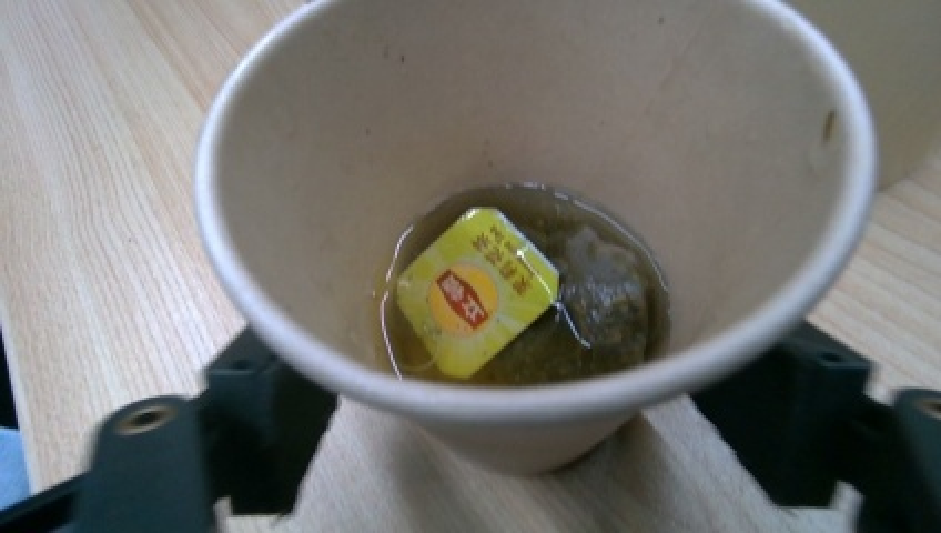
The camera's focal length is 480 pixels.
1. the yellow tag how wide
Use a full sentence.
The span of the yellow tag from edge to edge is 2.7 cm.
